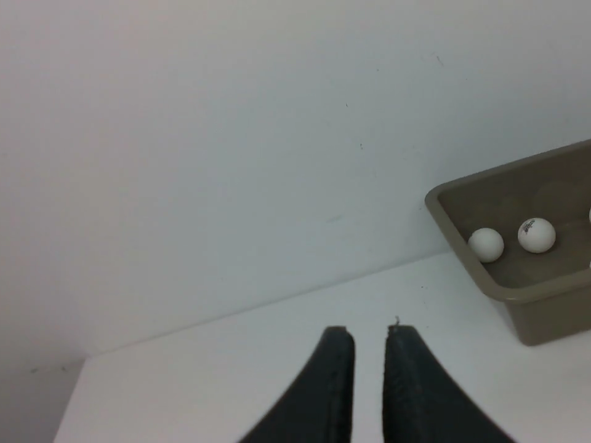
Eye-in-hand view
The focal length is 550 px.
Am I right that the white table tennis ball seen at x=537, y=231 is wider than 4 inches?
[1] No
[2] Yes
[1]

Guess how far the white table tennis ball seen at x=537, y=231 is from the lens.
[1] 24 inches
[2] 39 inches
[1]

